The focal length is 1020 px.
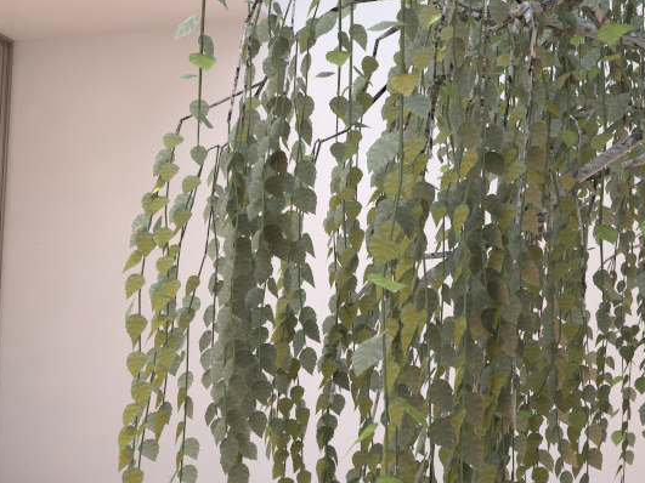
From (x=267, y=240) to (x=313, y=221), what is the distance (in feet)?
10.4

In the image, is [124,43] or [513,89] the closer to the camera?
[513,89]

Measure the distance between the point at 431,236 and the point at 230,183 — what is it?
3.00 meters

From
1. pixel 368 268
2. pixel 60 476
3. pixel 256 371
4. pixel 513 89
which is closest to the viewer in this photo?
pixel 256 371

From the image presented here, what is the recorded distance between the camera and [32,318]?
444cm

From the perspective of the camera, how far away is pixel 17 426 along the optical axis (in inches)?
172

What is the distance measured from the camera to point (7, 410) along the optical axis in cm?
440

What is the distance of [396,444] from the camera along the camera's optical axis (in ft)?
2.60

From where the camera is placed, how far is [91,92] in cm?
452

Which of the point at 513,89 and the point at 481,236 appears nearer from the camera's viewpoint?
the point at 481,236

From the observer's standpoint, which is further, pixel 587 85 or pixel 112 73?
pixel 112 73

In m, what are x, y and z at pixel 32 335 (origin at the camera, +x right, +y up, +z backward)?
(-1.10, -0.38, -4.42)

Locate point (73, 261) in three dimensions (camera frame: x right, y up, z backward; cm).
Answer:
(-95, -9, -442)

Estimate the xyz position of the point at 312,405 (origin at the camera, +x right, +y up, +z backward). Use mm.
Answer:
(-19, -623, -3951)

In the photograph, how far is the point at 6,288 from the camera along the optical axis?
14.8 feet

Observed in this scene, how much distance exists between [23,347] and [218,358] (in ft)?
11.9

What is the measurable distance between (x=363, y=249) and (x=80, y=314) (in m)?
1.17

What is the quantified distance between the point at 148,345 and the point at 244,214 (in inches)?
133

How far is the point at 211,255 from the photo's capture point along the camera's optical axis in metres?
1.10

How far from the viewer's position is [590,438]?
99cm

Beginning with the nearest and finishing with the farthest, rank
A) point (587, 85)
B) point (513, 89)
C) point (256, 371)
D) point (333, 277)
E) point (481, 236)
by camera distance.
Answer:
point (481, 236) → point (256, 371) → point (513, 89) → point (333, 277) → point (587, 85)

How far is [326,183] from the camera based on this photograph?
161 inches

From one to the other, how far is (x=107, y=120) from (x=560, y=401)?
359cm
